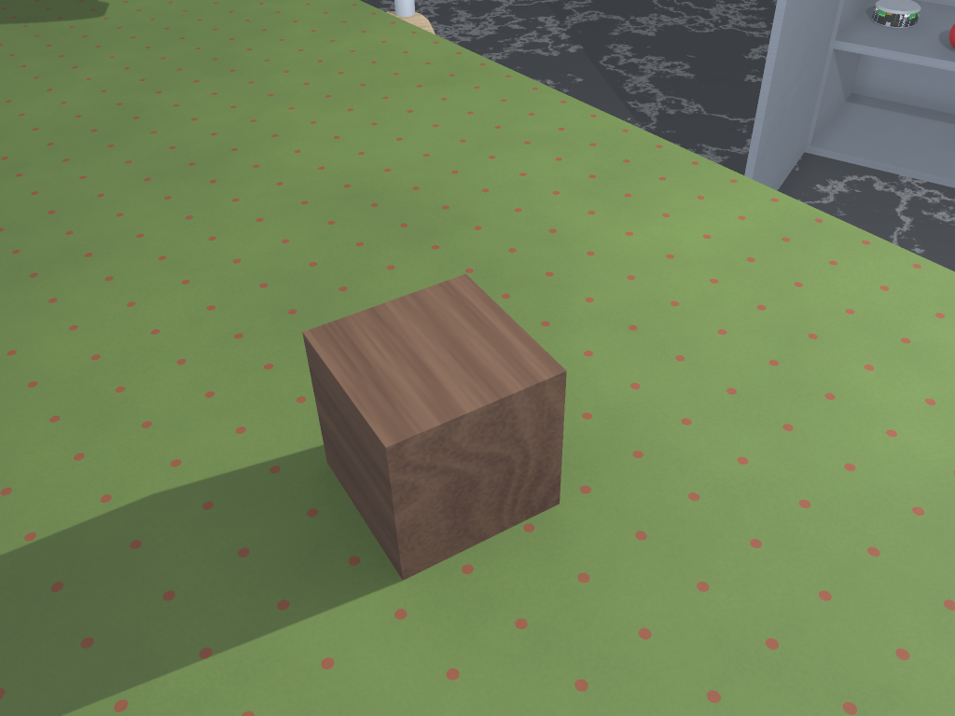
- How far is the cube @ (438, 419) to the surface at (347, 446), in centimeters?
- 2.9 centimetres
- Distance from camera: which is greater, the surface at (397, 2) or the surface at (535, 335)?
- The surface at (397, 2)
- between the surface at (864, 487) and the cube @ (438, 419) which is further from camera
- The surface at (864, 487)
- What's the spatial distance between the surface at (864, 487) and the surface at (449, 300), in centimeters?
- 10.0 centimetres
